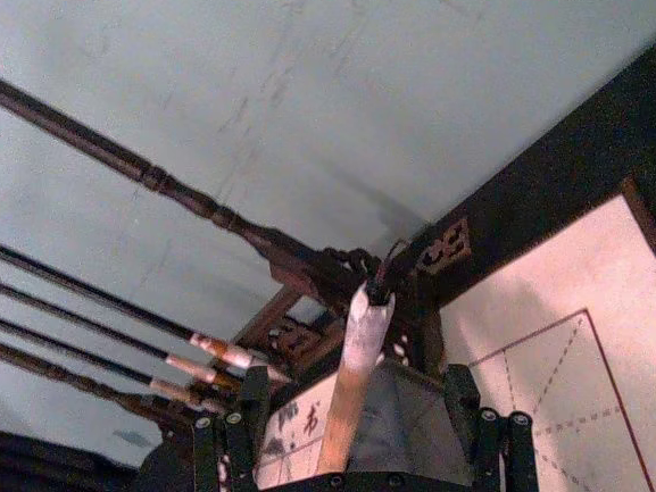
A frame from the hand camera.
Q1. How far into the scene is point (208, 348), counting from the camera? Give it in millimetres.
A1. 309 mm.

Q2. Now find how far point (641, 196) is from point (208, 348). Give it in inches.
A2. 11 in.

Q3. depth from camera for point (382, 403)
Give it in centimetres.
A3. 21 cm.

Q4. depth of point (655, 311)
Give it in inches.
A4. 7 in.

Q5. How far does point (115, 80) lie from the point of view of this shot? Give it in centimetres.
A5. 32 cm.

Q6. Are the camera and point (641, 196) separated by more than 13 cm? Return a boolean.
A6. True

